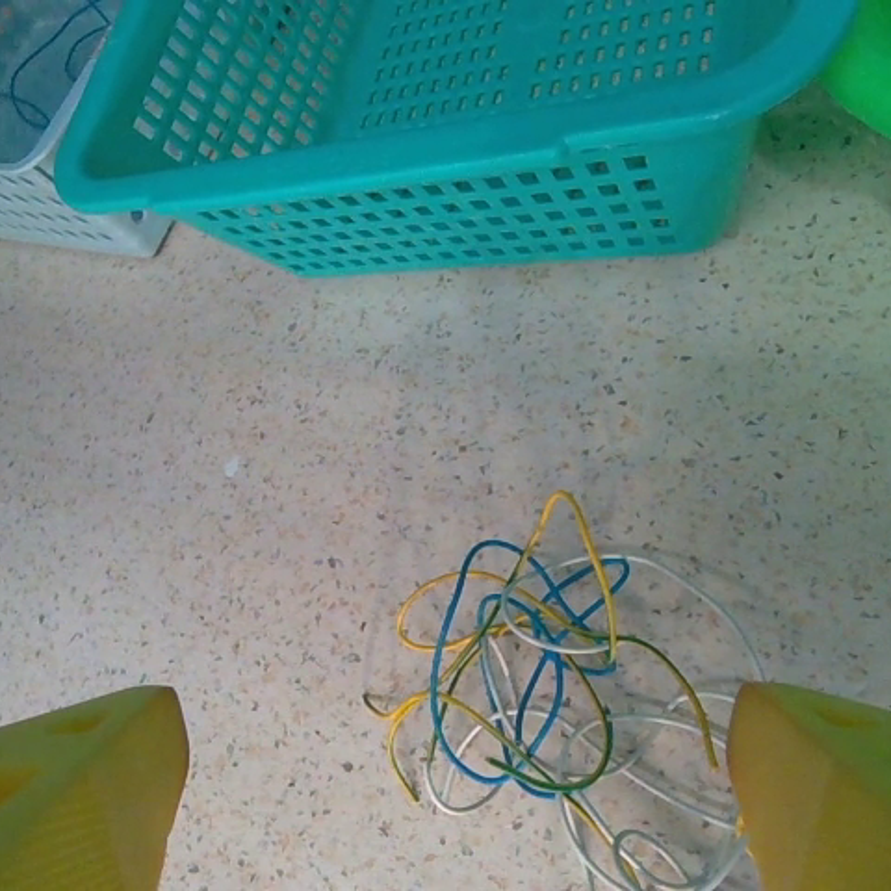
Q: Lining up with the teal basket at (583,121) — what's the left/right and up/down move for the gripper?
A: 0.031 m to the right and 0.067 m up
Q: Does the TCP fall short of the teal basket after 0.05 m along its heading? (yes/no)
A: Yes
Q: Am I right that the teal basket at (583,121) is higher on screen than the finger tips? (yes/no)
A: Yes
